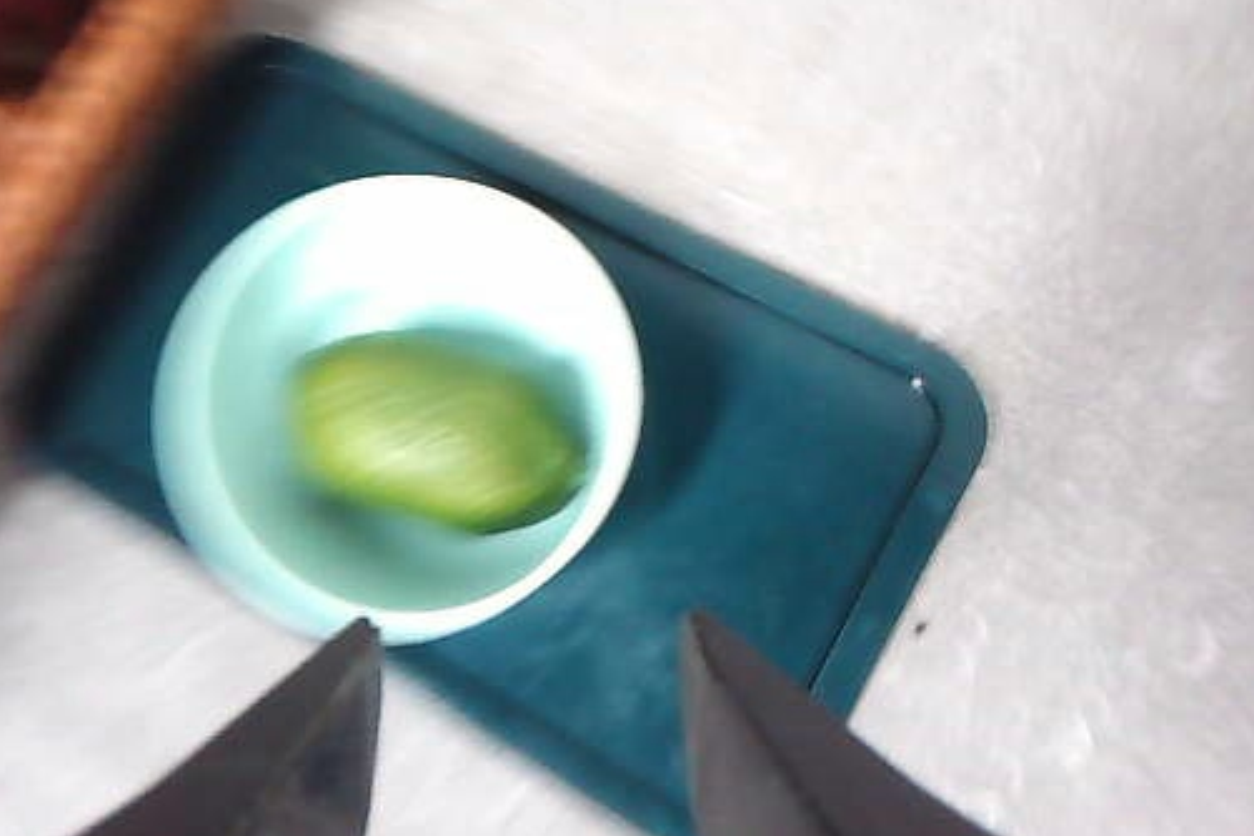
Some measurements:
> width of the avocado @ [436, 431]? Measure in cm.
4.4 centimeters.
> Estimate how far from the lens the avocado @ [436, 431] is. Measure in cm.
28.7 centimeters.
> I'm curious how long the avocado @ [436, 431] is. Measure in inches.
3.2 inches.
